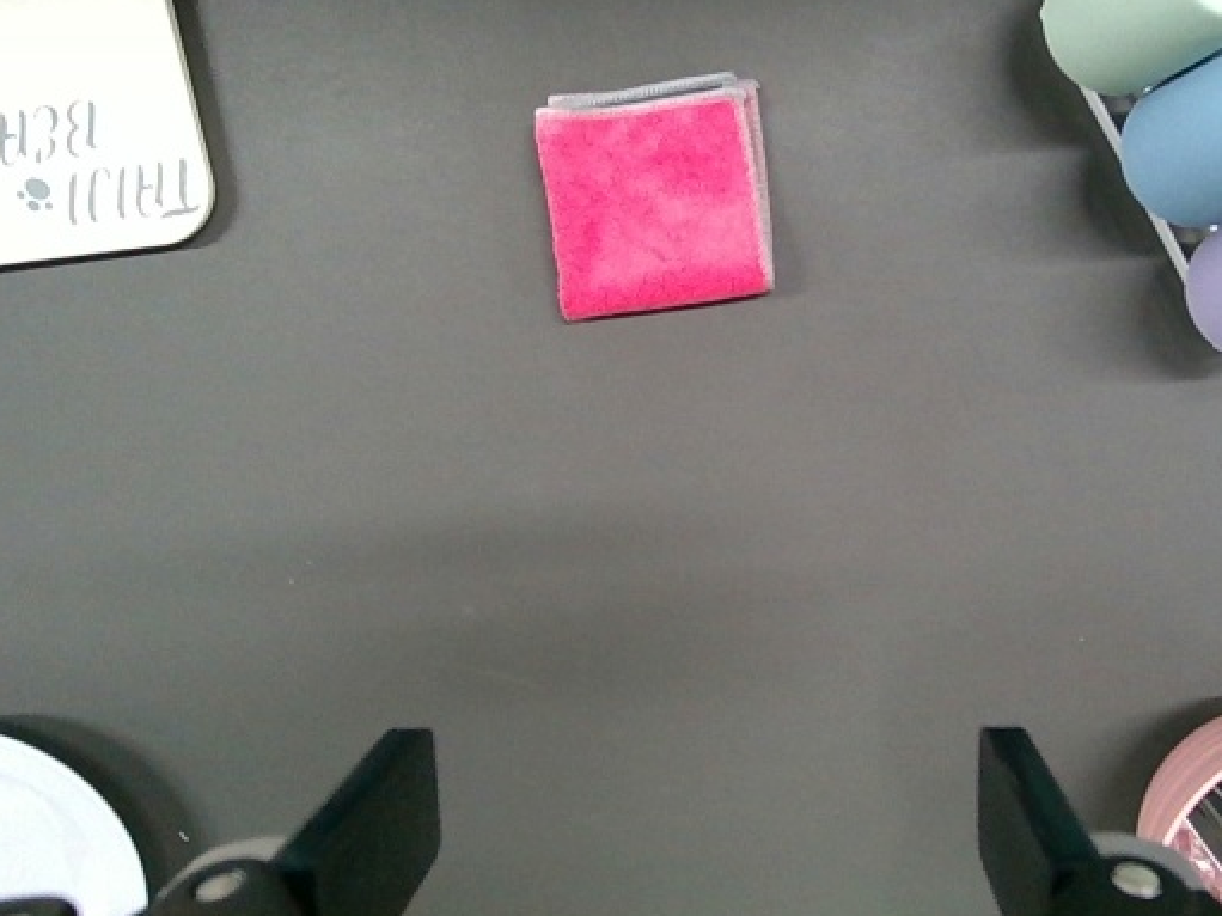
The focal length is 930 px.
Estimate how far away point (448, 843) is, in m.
0.605
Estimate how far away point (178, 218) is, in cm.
52.6
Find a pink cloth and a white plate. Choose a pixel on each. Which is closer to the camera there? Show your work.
Pink cloth: pixel (661, 204), depth ≈ 51.2 cm
White plate: pixel (39, 826), depth ≈ 58.3 cm
Depths: 51.2 < 58.3
Closer: pink cloth
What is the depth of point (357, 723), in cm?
59.0
